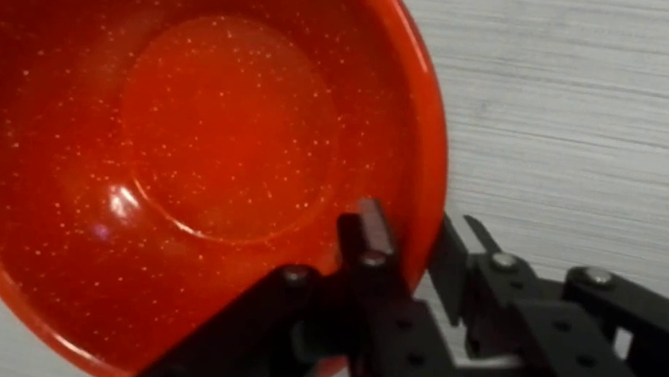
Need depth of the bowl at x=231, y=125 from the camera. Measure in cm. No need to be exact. Maybe 20 cm.
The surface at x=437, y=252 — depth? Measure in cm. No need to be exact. About 16 cm from the camera.
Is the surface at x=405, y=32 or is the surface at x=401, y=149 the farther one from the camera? The surface at x=401, y=149 sits farther back.
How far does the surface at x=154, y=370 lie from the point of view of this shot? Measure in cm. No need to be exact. It's roughly 9 cm from the lens.
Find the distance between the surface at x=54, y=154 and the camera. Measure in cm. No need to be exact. The depth is 19 cm.
